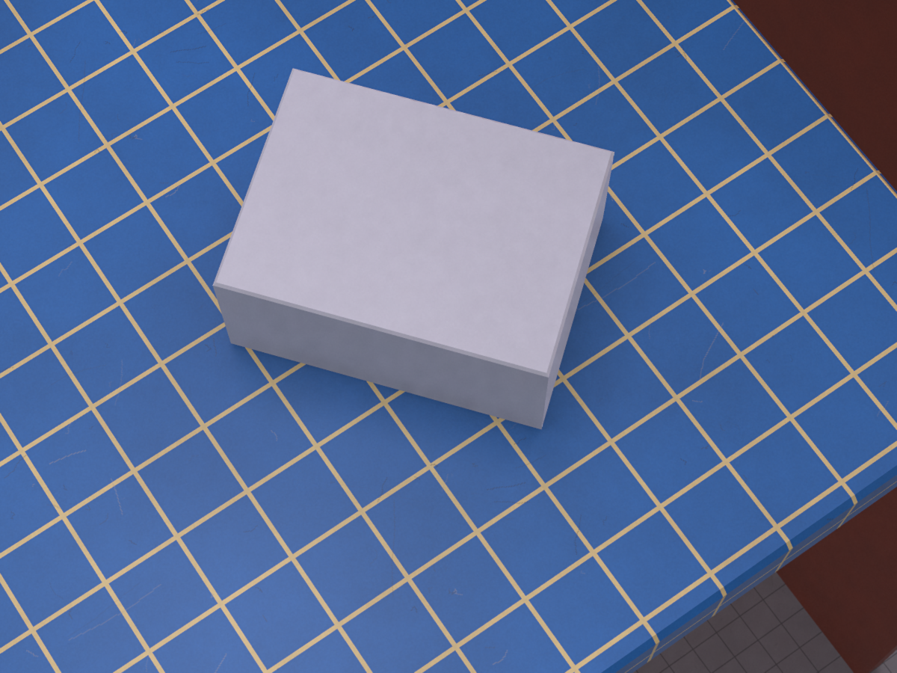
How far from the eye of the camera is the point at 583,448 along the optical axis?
532 mm

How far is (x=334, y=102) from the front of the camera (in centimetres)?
52.1

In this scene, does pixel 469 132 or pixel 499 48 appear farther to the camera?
pixel 499 48

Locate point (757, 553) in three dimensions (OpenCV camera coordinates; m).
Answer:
(0.086, 0.061, 0.521)

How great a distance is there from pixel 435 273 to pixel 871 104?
1.503 ft

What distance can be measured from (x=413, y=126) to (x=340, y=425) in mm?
88

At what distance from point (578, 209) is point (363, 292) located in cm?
6.3

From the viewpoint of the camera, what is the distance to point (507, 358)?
1.619 feet

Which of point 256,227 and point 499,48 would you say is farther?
point 499,48

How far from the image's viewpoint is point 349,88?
1.715ft

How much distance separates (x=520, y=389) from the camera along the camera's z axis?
0.51 metres

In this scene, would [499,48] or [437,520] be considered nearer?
[437,520]

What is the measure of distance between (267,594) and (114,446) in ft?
0.20

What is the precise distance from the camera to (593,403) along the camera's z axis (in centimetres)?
53.7

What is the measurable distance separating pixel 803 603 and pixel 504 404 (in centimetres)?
97.8

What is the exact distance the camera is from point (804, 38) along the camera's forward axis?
3.023 feet

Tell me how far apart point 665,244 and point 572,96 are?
5.6 centimetres

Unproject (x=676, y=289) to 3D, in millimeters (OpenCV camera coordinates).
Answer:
(67, -14, 550)

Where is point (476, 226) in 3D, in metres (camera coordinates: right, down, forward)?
(0.008, -0.030, 0.507)

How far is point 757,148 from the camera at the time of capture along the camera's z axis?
1.857 feet

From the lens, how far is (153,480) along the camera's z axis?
0.53m
